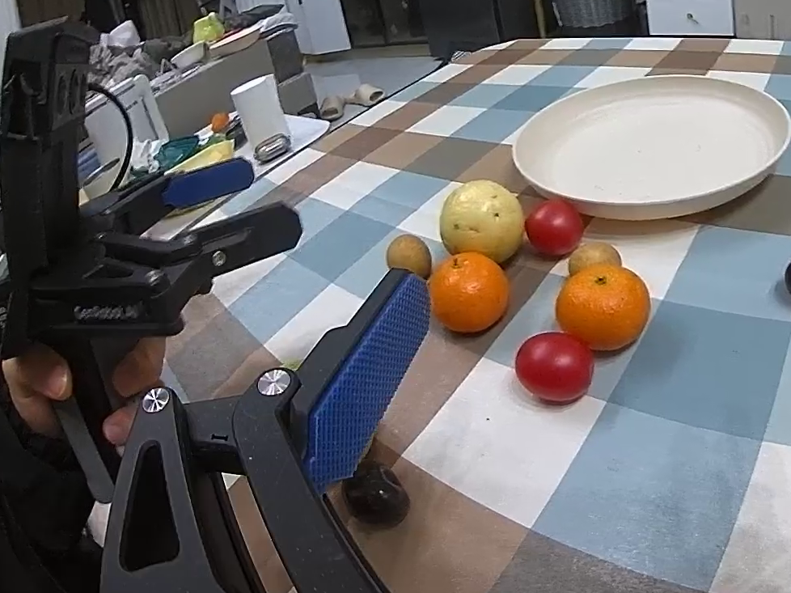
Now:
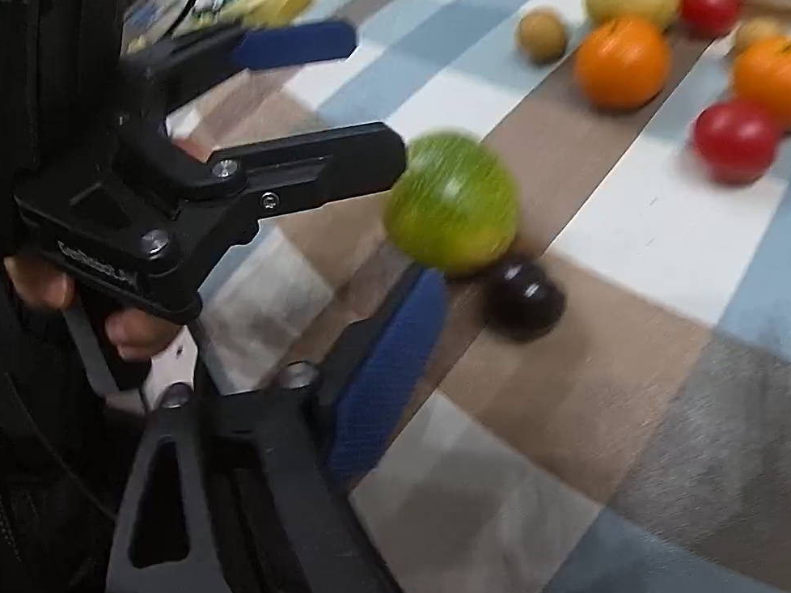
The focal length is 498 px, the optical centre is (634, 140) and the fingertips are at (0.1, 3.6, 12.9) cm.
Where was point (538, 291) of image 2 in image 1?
[387, 491]
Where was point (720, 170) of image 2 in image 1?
[540, 394]
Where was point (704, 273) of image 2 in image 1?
[527, 480]
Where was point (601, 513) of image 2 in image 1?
out of view
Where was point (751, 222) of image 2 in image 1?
[570, 437]
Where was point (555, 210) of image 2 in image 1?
[408, 424]
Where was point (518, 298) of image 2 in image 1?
[371, 495]
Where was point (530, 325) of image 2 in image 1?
[379, 518]
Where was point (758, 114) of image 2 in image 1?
[570, 345]
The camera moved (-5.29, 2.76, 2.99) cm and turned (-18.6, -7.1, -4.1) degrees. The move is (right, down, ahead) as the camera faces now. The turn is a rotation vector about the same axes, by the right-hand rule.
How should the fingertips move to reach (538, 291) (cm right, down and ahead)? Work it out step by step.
In image 1: (387, 491)
Lens distortion: too large to triangulate
Depth by eye ≈ 15.1 cm
Right of the camera ≈ -3.1 cm
Down from the camera ≈ 4.8 cm
Offset = (right, down, depth) − fingertips = (-3.1, 4.8, 15.1) − (0.1, 3.6, 12.9) = (-3.2, 1.2, 2.2) cm
Between the fingers? no
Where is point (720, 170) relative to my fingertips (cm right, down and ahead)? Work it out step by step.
In image 1: (540, 394)
Lens distortion: too large to triangulate
Depth by eye ≈ 18.8 cm
Right of the camera = (x − centre x) × depth ÷ focal length = (720 − 634) × 18.8 ÷ 498 = 3.2 cm
Down from the camera = (y − centre y) × depth ÷ focal length = (170 − 140) × 18.8 ÷ 498 = 1.1 cm
Offset = (right, down, depth) − fingertips = (3.2, 1.1, 18.8) − (0.1, 3.6, 12.9) = (3.1, -2.5, 5.9) cm
Between the fingers? no
